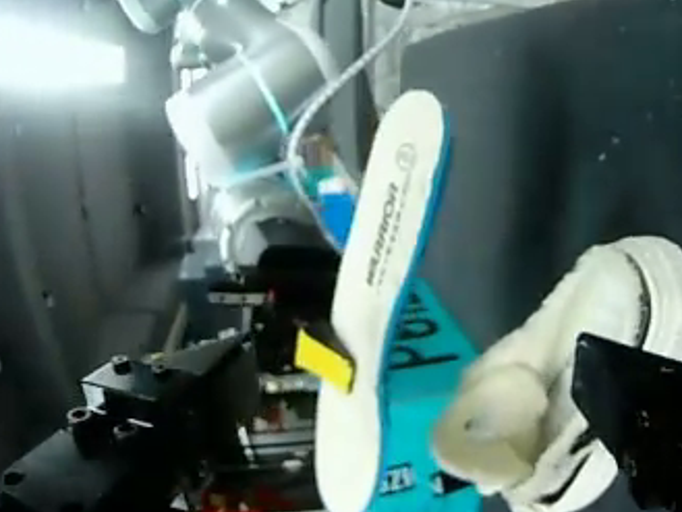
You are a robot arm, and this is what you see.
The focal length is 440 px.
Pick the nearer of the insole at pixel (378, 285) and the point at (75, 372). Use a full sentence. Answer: In the comparison between the insole at pixel (378, 285) and the point at (75, 372), the closer to the camera is the insole at pixel (378, 285).
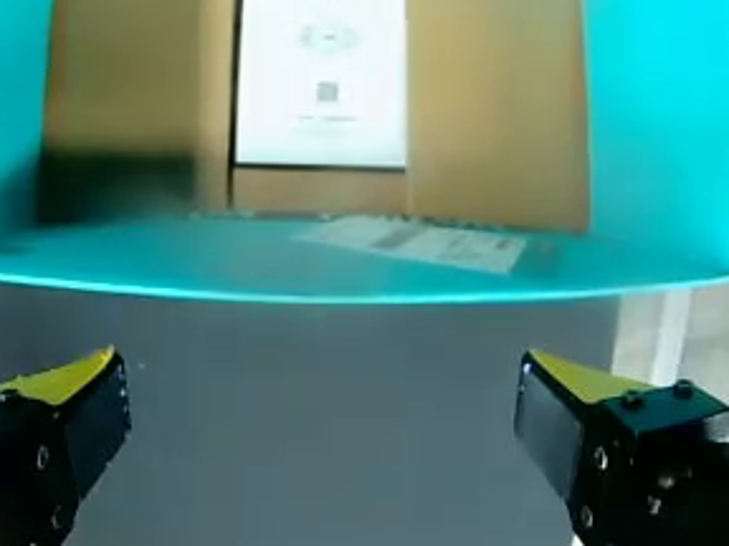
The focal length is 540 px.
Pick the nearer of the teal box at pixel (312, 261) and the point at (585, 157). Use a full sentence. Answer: In the comparison between the teal box at pixel (312, 261) and the point at (585, 157), the closer to the camera is the teal box at pixel (312, 261).
